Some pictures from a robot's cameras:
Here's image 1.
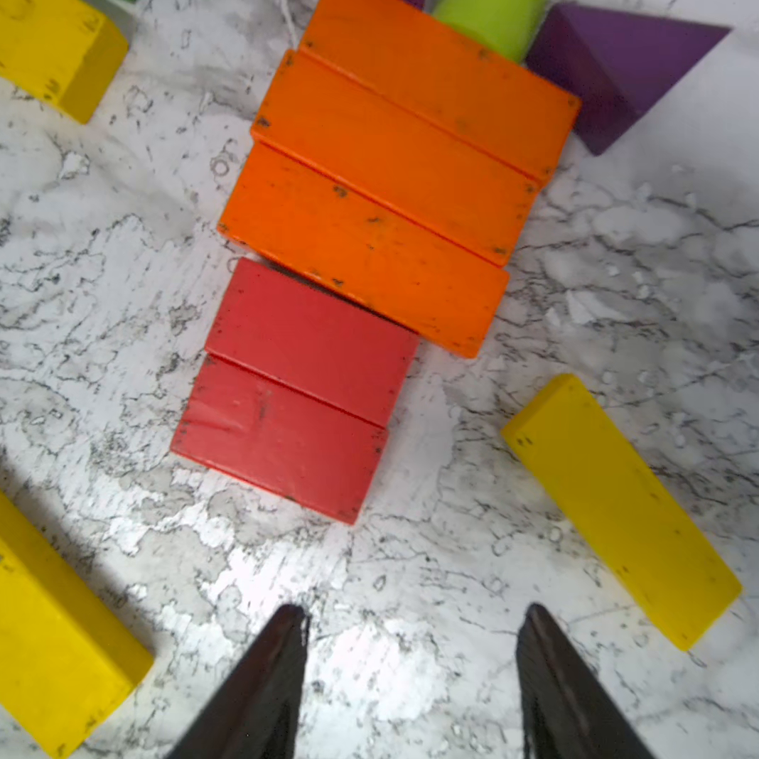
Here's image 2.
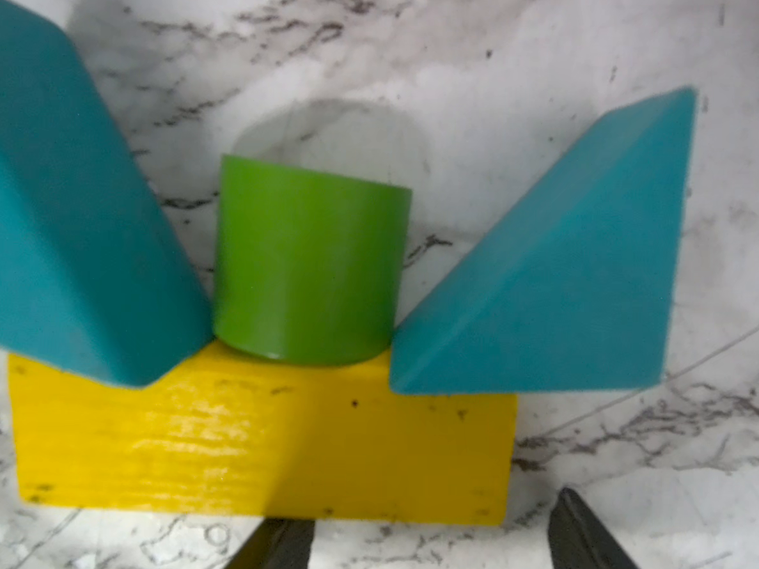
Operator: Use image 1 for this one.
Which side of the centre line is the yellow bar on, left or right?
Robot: right
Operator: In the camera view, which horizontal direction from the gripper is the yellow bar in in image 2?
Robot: left
